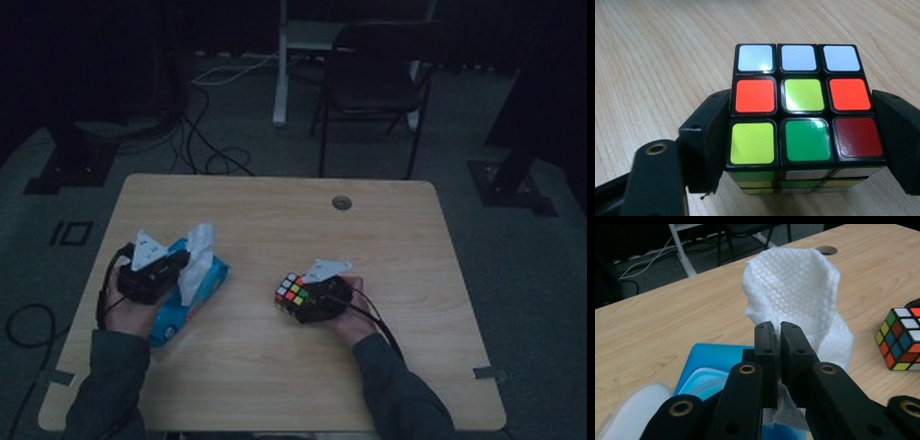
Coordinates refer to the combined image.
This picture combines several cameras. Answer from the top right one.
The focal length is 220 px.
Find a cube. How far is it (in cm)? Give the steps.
Position in the image: (803, 111)
Edge pixels: (731, 119), (875, 119)
Span in pixels = 875 - 731 = 144 px
Physical span: about 4.8 cm
Distance = focal length * physical span / span in pixels = 220 * 4.8 / 144 = 7.3 cm
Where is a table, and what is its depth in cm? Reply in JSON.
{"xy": [642, 50], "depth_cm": 16.8}
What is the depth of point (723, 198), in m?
0.115
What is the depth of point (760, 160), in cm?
6.6
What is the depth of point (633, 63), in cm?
16.1
